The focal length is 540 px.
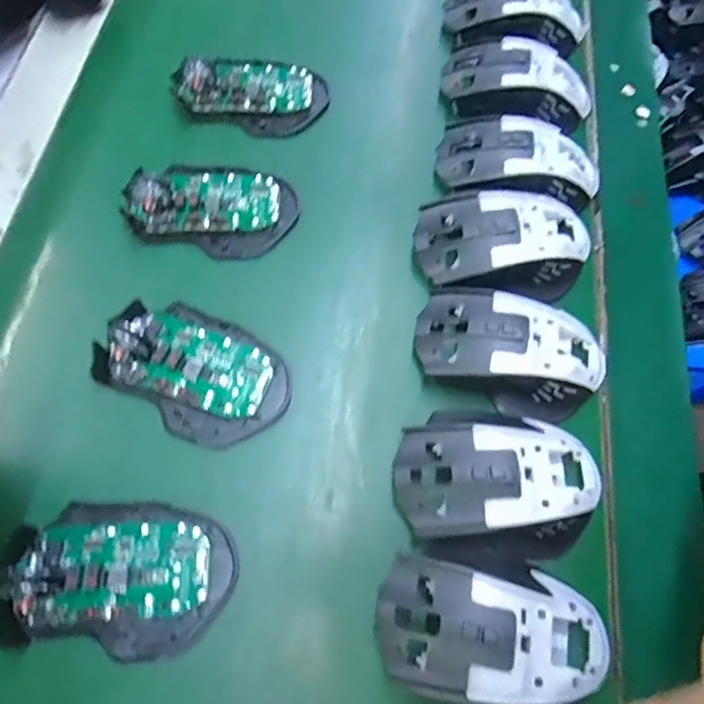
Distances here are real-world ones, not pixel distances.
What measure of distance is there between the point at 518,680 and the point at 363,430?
145 mm

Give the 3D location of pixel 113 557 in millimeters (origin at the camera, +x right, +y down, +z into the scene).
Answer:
(-123, 106, 281)

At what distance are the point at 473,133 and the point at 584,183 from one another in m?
0.08

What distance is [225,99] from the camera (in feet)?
1.33

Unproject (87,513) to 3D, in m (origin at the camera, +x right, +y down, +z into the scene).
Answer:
(-0.142, 0.087, 0.292)

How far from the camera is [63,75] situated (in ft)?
1.37

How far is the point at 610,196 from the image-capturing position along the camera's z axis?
1.304 feet

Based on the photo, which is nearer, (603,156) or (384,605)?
(384,605)

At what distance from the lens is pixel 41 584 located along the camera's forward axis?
25.8 cm

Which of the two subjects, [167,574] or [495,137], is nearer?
[167,574]

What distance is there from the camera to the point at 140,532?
28.6 cm

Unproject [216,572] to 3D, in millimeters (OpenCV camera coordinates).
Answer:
(-71, 116, 285)

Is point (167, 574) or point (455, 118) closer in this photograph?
point (167, 574)

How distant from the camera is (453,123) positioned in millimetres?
404

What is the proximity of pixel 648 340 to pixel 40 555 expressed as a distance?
1.214 ft

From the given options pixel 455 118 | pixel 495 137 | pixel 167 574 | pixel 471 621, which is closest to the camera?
pixel 471 621

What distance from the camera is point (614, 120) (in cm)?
43.1

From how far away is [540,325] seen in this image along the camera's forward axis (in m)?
0.32

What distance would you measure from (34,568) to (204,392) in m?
0.12

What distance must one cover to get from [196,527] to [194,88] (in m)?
0.31

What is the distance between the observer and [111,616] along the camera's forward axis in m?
0.27

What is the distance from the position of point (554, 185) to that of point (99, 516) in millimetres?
345

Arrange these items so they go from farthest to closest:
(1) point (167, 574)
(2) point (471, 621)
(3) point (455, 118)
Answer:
(3) point (455, 118)
(1) point (167, 574)
(2) point (471, 621)
